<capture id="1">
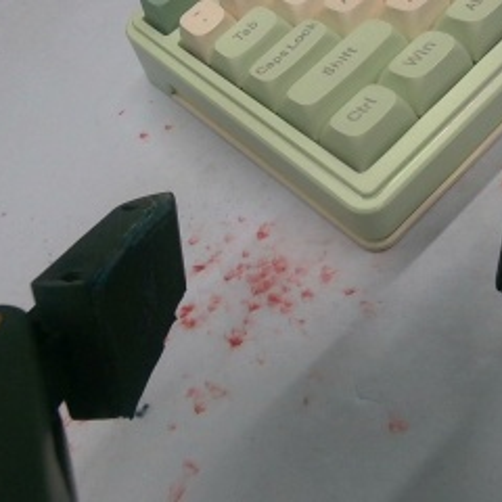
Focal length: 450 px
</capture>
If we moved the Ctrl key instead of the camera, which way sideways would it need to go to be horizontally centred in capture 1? left
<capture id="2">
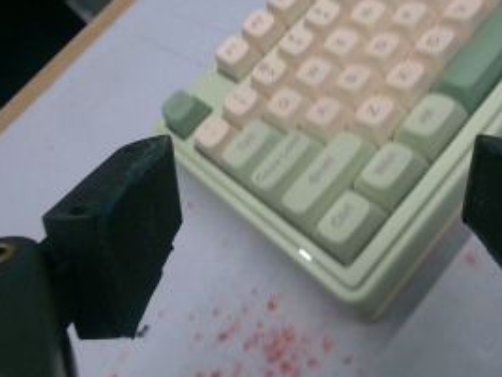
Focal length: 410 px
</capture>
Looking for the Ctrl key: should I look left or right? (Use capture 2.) right
